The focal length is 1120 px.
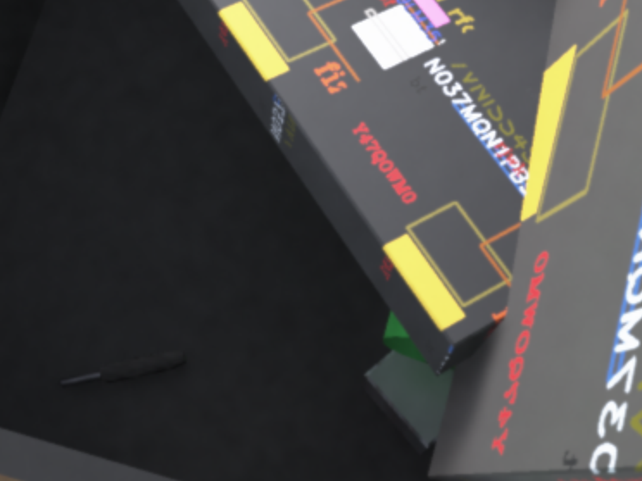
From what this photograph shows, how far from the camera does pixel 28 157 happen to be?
20.11 inches

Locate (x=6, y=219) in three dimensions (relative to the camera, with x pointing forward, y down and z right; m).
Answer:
(0.503, -0.009, -0.142)

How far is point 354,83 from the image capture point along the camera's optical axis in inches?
14.21

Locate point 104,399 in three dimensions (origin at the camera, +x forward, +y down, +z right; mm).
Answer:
(483, 68, -93)

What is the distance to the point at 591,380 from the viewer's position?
25.4cm

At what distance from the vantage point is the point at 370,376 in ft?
1.47

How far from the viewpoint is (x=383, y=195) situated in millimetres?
343

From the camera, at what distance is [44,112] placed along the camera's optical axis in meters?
0.52

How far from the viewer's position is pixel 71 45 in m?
0.52

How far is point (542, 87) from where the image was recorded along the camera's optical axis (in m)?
0.37

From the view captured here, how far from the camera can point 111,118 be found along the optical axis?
1.691 feet
